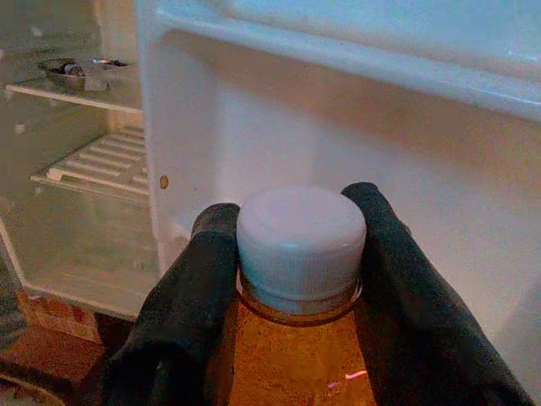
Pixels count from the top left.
The depth of point (342, 201) is 7.9 cm.
Of the orange bottle at (291, 359) and point (121, 262), the camera is closer to the orange bottle at (291, 359).
The orange bottle at (291, 359) and point (265, 107) sit about 23.7 cm from each other.
The z-distance from the camera to point (265, 107) is 28.6 cm.
Depth comparison of point (130, 196) and point (215, 96): the farther is point (130, 196).
The camera depth at point (261, 361) is 8.0 cm.
The range from the camera to point (342, 280) is 7.0 cm.
